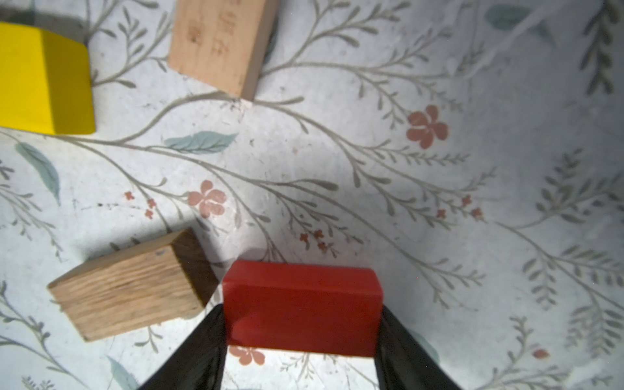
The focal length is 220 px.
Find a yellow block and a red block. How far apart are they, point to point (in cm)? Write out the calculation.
Yellow block: at (46, 103), depth: about 7.1 cm
Red block: at (291, 306), depth: about 8.3 cm
Gap in the image plane: about 10.3 cm
Depth gap = 8.3 - 7.1 = 1.2 cm
Total distance = sqrt(gap in the image plane^2 + depth gap^2) = sqrt(10.3^2 + 1.2^2) = 10.4 cm
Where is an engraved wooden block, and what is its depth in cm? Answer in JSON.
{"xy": [152, 283], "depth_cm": 8.3}
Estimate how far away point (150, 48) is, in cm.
7.8
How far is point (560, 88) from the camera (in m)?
0.07
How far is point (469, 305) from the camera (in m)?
0.10
